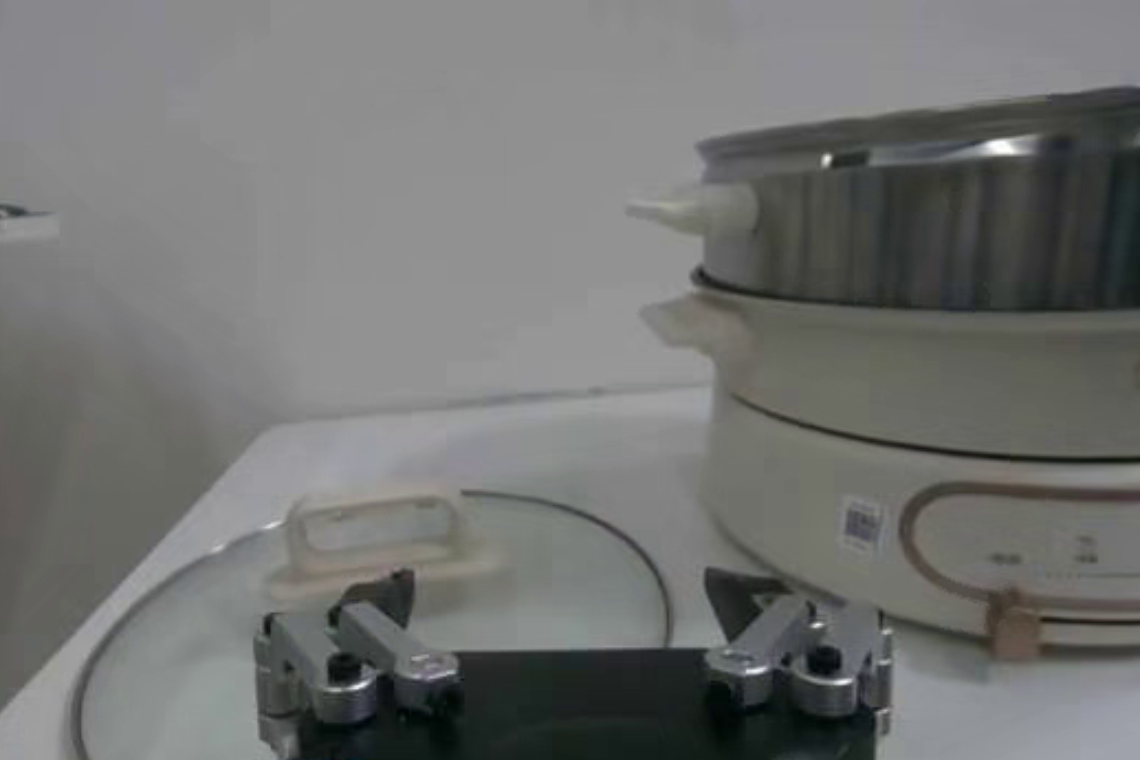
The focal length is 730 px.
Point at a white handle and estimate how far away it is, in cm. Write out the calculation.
Pixel: (401, 496)
Edges: (287, 540), (466, 516)
Size in the image = sqrt((466 - 287)^2 + (540 - 516)^2) = 181 px
True size ≈ 8.7 cm
Depth = focal length * true size / size in the image = 730 * 8.7 / 181 = 35.1 cm
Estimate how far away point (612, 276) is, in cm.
69.5
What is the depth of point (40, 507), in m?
0.759
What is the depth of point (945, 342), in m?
0.273
